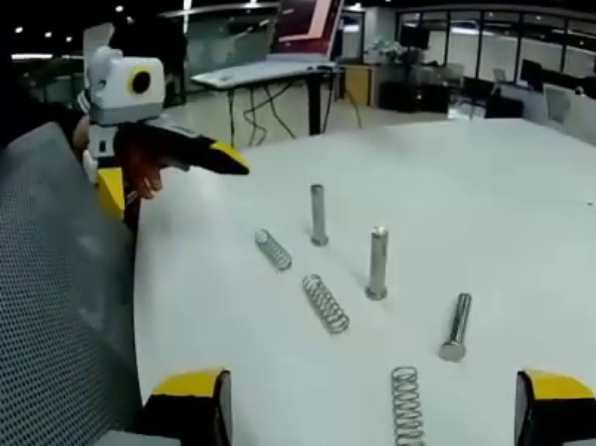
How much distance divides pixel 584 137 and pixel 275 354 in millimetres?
1231

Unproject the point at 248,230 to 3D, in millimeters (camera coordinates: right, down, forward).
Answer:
(-55, 8, 342)

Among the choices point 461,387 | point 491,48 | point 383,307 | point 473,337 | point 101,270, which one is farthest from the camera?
point 491,48

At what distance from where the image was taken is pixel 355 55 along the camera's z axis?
5106mm

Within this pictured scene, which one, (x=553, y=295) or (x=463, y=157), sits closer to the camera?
(x=553, y=295)

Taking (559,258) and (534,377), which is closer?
(534,377)

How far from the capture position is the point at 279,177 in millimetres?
471

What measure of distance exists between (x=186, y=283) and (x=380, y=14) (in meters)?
6.25

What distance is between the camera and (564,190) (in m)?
0.39

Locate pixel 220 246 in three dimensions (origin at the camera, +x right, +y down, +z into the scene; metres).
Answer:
(-0.081, 0.023, 0.318)

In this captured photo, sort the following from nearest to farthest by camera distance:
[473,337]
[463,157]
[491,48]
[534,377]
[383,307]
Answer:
[534,377]
[473,337]
[383,307]
[463,157]
[491,48]

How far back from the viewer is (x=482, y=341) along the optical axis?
6.98 inches

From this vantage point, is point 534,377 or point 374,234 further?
point 374,234

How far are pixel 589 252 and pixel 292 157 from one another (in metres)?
0.48

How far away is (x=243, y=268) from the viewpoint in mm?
283

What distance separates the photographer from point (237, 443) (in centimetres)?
14.1

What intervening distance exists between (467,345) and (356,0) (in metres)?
6.43

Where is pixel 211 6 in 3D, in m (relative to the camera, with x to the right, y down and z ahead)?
(-1.817, -3.961, 4.673)

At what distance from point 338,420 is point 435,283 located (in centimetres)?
14.2

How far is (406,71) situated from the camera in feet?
14.22

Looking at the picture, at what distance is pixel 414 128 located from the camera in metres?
0.72

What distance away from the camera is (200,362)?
195 mm

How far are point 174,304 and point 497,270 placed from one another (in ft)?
0.94
